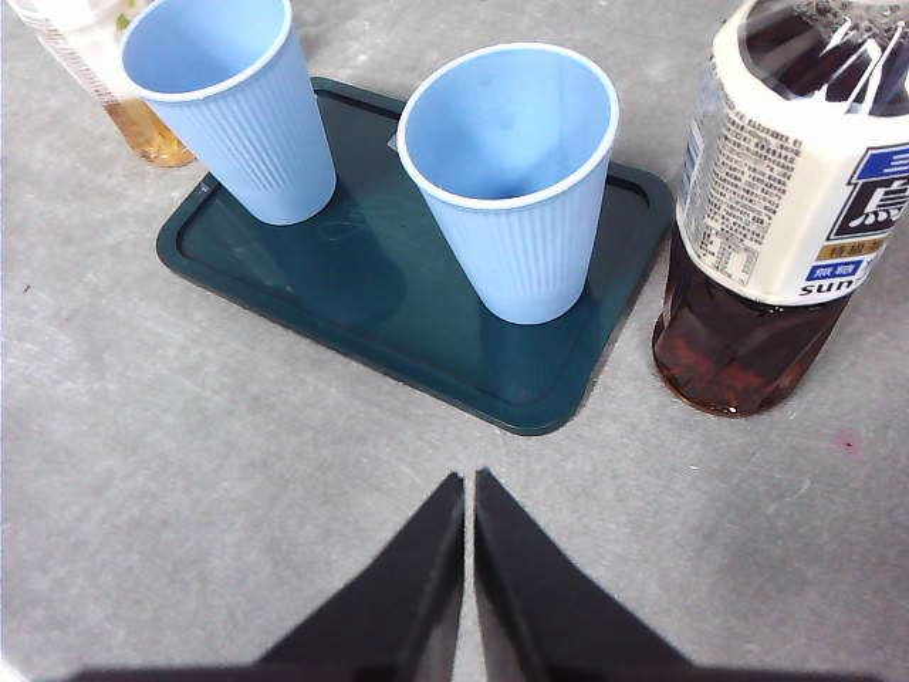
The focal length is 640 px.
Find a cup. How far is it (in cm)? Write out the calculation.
Pixel: (506, 134)
Endpoints: (476, 290), (524, 43)
Span in the image = sqrt((524 - 476)^2 + (290 - 43)^2) = 252 px
Real span: about 10.4 cm
Distance = focal length * real span / span in the image = 640 * 10.4 / 252 = 26.4 cm
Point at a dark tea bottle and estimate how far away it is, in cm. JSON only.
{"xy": [793, 198], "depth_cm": 16.0}
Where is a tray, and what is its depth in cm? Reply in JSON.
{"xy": [367, 280], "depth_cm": 34.3}
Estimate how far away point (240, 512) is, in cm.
29.9
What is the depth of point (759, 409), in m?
0.277
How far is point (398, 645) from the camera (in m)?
0.069
